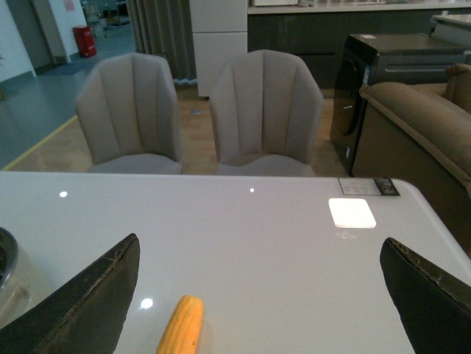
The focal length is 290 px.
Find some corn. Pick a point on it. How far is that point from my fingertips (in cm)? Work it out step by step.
Where the fingertips would meet: at (258, 246), depth ≈ 10.0 cm
Corn: at (182, 325), depth ≈ 38.0 cm
Ahead = object depth − fingertip depth = 38.0 − 10.0 = 28.0 cm
Right of the fingertips ≈ -7.8 cm
Down from the fingertips ≈ 16.6 cm
Distance = √(ahead² + right² + down²) = √(28.0² + (-7.8)² + 16.6²) = 33.5 cm
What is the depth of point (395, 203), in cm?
68.6
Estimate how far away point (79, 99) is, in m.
1.180
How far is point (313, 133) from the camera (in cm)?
117.5
